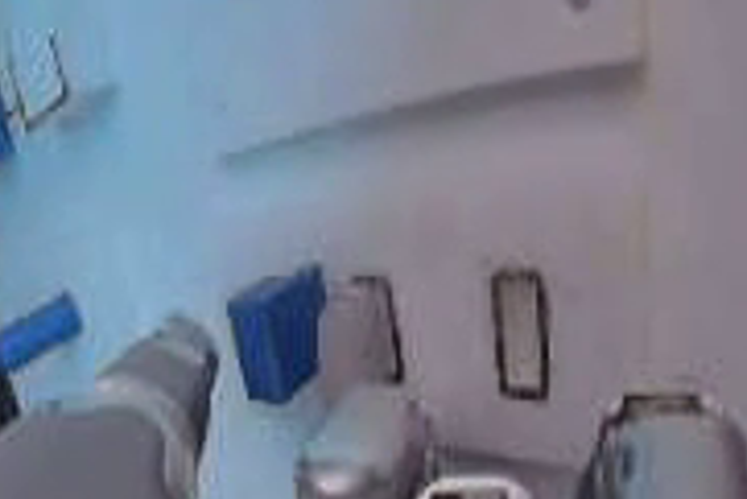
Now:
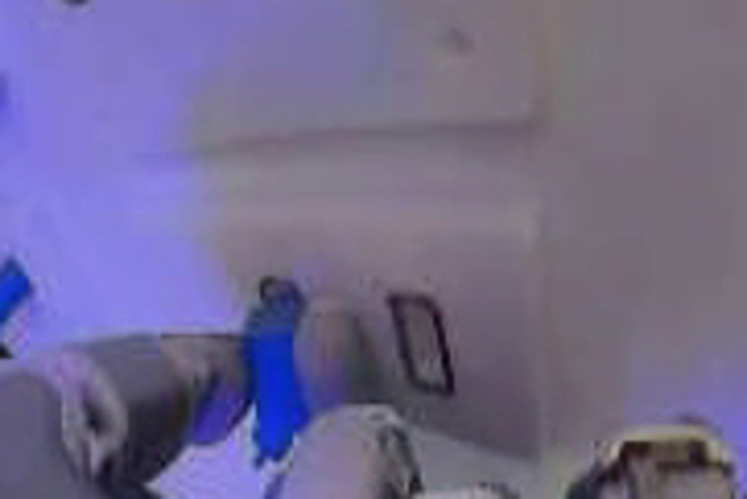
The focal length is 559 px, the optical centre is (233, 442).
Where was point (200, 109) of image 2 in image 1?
[326, 82]
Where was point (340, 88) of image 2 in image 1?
[468, 47]
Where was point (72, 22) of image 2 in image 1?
[217, 4]
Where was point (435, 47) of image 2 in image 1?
[556, 3]
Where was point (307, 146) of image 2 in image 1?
[421, 128]
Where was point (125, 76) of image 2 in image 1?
[257, 55]
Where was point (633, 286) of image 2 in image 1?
[720, 244]
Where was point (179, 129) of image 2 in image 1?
[299, 107]
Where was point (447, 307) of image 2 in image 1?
[546, 280]
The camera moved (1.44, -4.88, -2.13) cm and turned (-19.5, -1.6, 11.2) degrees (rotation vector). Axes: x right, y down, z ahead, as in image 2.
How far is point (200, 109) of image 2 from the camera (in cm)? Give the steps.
Same point in image 1: (326, 82)
Lens distortion: too large to triangulate
Depth by eye: about 10.9 cm
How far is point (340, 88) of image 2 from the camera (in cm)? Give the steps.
Same point in image 1: (468, 47)
Lens distortion: too large to triangulate
Depth by eye: about 8.6 cm
